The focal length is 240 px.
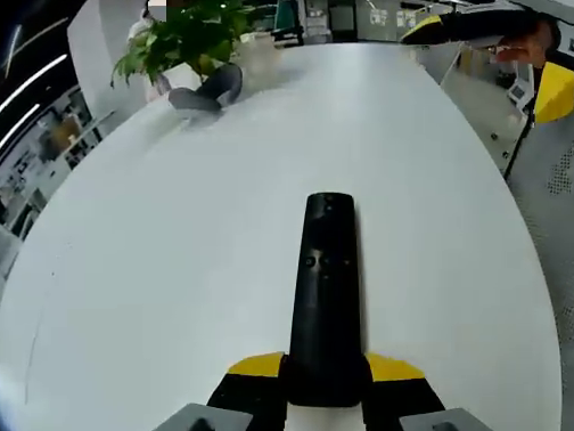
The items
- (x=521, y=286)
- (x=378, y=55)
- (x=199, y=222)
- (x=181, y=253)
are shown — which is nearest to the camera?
(x=521, y=286)

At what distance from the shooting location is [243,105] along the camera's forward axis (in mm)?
442

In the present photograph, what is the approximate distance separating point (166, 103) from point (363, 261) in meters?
0.87

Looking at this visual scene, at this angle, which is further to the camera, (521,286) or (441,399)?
(521,286)

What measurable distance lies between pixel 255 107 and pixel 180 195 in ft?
0.79

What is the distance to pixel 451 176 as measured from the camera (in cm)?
19.7

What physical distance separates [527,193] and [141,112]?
3.685 ft

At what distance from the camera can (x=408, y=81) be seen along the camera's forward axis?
0.43 m

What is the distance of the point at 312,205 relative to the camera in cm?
16.4

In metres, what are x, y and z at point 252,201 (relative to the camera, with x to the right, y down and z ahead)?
(-0.033, -0.013, 0.225)

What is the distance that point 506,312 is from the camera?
99 millimetres

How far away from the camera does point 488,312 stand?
0.344 feet

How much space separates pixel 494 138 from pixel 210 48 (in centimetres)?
213.8

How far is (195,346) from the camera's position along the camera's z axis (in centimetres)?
13.8

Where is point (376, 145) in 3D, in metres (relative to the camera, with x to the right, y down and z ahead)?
(0.099, -0.081, 0.253)

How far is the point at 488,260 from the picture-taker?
0.13m

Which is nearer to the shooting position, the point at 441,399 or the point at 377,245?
the point at 441,399

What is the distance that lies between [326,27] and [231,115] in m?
5.92

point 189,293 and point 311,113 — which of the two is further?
point 311,113

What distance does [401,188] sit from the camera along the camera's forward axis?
7.79 inches

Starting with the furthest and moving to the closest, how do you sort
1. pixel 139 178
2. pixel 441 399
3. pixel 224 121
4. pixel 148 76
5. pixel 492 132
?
pixel 492 132 > pixel 148 76 > pixel 224 121 > pixel 139 178 > pixel 441 399

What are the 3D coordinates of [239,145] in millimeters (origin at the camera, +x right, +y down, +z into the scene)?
(-66, -94, 314)

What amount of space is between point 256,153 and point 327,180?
10.8 centimetres
